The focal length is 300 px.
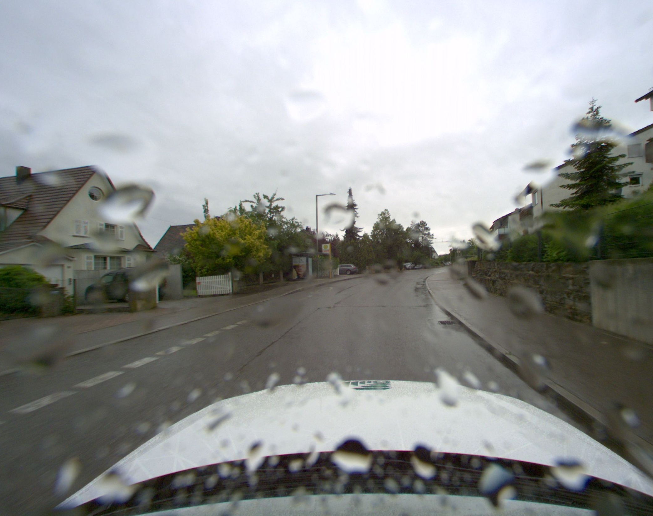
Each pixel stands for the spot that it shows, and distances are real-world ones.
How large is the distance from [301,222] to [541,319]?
19112 mm

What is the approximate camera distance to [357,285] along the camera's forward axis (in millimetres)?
21383

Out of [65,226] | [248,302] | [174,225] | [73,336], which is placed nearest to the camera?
[73,336]

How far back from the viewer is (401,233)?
5284 centimetres

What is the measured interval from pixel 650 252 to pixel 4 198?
38.9 meters

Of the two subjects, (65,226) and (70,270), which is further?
(65,226)

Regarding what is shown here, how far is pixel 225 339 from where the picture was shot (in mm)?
6672

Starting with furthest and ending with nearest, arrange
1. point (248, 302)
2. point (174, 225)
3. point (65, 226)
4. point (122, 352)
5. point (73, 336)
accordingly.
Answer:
point (174, 225) → point (65, 226) → point (248, 302) → point (73, 336) → point (122, 352)

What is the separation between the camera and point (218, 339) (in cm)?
656

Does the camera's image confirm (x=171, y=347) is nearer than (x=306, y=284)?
Yes

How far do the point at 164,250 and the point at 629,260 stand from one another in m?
47.1

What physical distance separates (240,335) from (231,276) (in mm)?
10758

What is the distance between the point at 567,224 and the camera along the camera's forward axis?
10.2 metres

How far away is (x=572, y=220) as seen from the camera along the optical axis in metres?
10.5

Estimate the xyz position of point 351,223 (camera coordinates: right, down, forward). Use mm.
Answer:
(4724, -6150, 55136)

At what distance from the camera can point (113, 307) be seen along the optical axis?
475 inches

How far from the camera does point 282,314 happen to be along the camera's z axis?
975cm

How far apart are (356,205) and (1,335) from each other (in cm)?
5127

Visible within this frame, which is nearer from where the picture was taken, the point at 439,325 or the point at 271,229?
the point at 439,325

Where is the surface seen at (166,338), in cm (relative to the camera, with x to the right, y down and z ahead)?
(-326, 166, 674)

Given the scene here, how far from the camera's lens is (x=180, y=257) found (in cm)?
3227

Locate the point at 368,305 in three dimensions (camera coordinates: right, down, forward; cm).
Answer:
(160, 177, 1125)

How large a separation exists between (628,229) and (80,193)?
32.8 m
